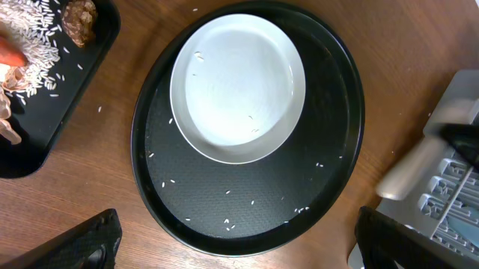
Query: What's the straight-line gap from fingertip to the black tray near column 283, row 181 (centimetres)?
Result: 31cm.
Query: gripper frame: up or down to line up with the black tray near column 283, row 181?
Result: Down.
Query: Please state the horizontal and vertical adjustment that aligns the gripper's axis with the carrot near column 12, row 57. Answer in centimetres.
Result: Left by 21cm / up by 4cm.
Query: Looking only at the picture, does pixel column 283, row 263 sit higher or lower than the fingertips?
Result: Lower.
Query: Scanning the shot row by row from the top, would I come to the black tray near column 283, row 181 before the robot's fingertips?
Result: Yes.
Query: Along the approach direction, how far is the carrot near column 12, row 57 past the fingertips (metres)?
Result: 0.16m.
